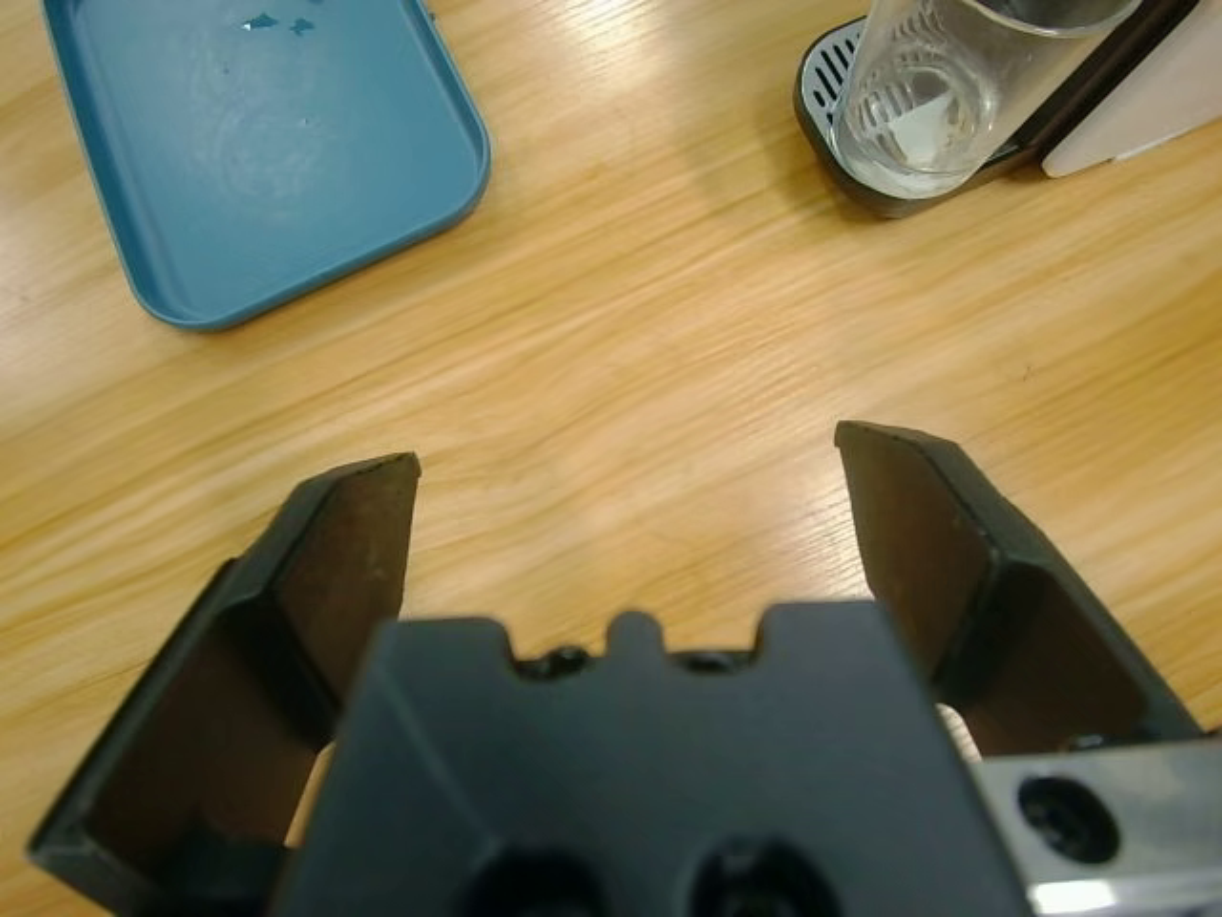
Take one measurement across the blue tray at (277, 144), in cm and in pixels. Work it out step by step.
Physical size: about 17.2 cm
Edges: (94, 177), (449, 58)
Size in pixels = sqrt((449 - 94)^2 + (177 - 58)^2) = 374 px
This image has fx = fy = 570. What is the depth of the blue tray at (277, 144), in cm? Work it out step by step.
Distance = focal length * physical size / size in pixels = 570 * 17.2 / 374 = 26.2 cm
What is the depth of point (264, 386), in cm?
25.0
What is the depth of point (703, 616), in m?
0.239
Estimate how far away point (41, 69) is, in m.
0.268
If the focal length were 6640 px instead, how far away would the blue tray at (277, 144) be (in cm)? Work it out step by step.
Distance = focal length * physical size / size in pixels = 6640 * 17.2 / 374 = 305.4 cm
